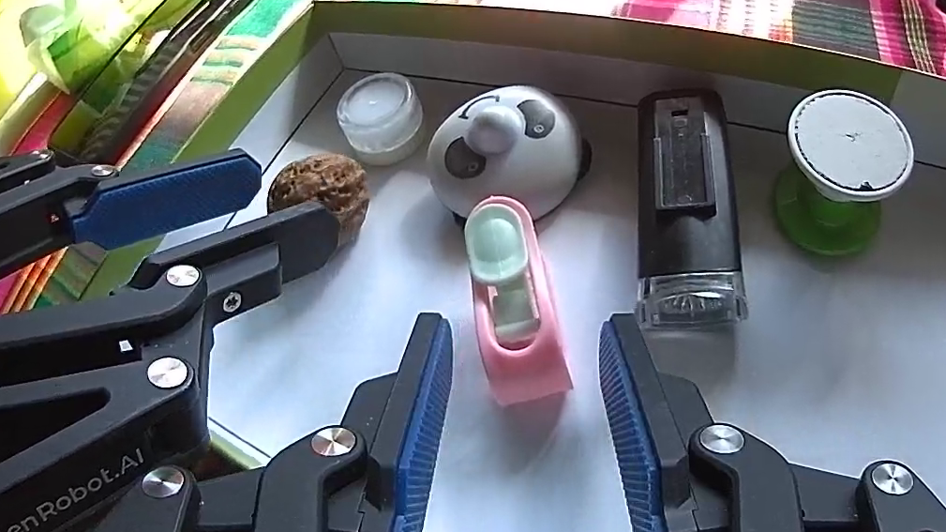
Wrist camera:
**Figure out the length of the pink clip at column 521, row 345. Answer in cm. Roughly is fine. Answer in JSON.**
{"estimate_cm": 5}

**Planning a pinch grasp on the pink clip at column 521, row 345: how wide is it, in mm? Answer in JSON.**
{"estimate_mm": 18}

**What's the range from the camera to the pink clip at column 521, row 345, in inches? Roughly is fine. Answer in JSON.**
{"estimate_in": 5}

